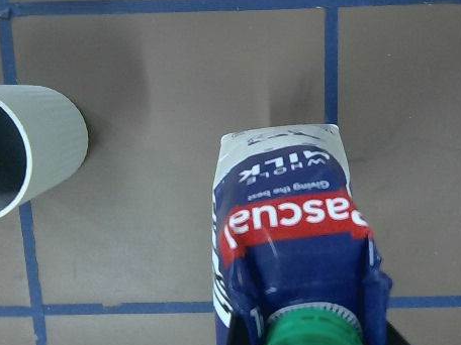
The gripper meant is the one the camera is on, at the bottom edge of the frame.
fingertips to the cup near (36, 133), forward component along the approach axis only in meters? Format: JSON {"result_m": 0.126}
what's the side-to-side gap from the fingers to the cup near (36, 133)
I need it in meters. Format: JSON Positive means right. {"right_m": -0.153}
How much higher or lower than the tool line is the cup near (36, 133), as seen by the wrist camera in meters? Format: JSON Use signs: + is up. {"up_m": 0.064}
